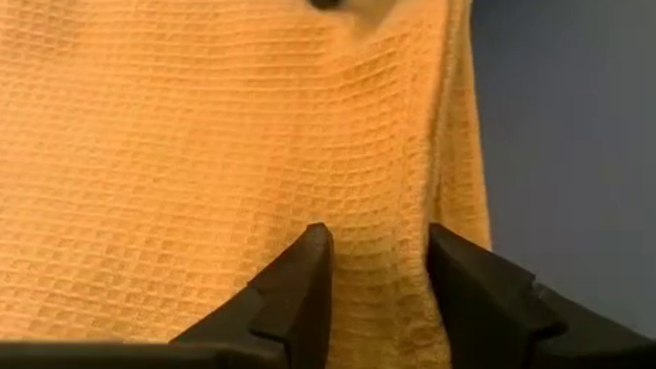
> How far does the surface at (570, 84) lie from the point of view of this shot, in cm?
Roughly 13.7 cm.
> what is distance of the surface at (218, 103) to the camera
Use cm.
Roughly 13.7 cm.
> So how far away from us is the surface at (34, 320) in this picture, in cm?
Roughly 11.4 cm.
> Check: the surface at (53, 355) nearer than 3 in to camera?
Yep.
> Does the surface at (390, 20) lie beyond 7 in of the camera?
Nope.
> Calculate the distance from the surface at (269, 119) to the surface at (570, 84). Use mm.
Roughly 91 mm.
